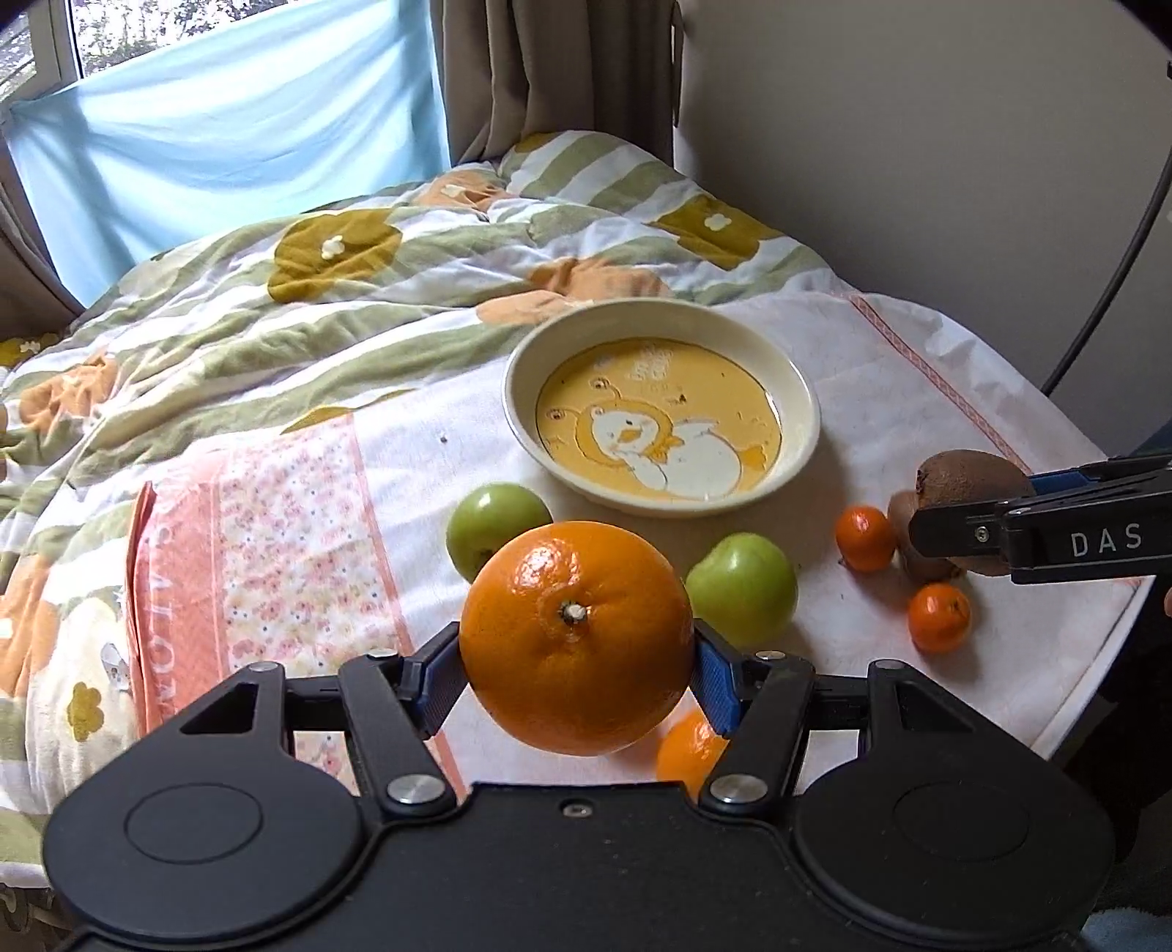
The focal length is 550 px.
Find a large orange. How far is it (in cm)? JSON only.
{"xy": [576, 636], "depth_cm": 11.4}
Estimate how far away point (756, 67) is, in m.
0.874
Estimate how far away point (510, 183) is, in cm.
106.3
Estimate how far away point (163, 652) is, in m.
0.245
